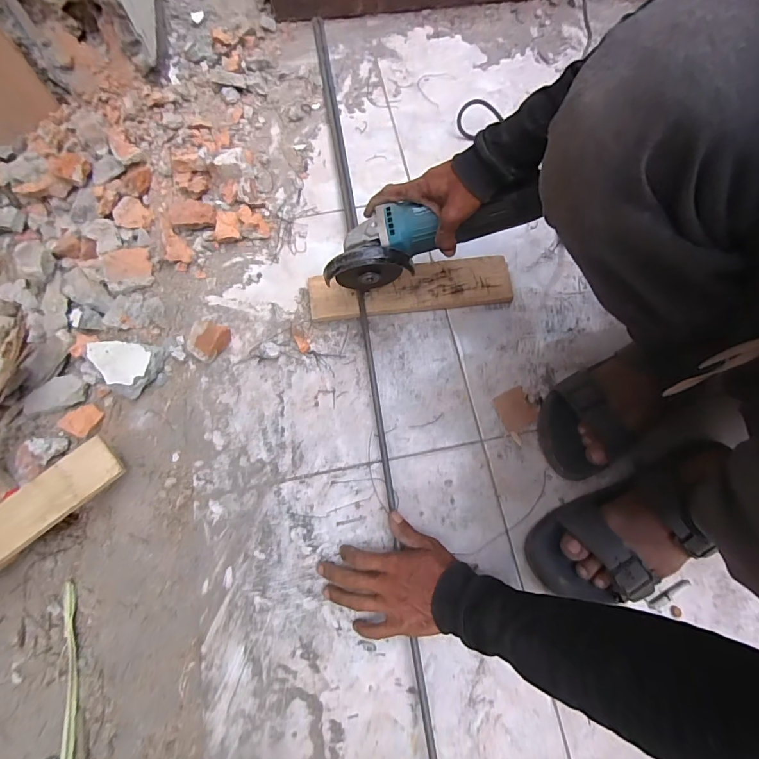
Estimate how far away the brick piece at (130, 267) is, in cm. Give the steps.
Endpoints: (100, 269), (153, 269)
True size ≈ 8.0 cm
Apparent size = 153 − 100 = 53 px
Focal length ≈ 410 px
Distance from the camera = focal length × true size ÷ apparent size = 410 × 8.0 ÷ 53 = 61.9 cm
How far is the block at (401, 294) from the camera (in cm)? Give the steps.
Endpoints: (308, 301), (510, 277)
True size ≈ 29.7 cm
Apparent size = √((510 − 308)² + (301 − 277)²) = 203 px
Distance from the camera = focal length × true size ÷ apparent size = 410 × 29.7 ÷ 203 = 60.0 cm
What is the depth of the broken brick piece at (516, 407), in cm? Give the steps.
Endpoints: (507, 390), (528, 429)
True size ≈ 5.9 cm
Apparent size = √((528 − 507)² + (429 − 390)²) = 44 px
Distance from the camera = focal length × true size ÷ apparent size = 410 × 5.9 ÷ 44 = 55.0 cm
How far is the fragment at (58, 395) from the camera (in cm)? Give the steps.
Endpoints: (22, 406), (87, 385)
True size ≈ 9.8 cm
Apparent size = √((87 − 22)² + (406 − 385)²) = 68 px
Distance from the camera = focal length × true size ÷ apparent size = 410 × 9.8 ÷ 68 = 59.1 cm
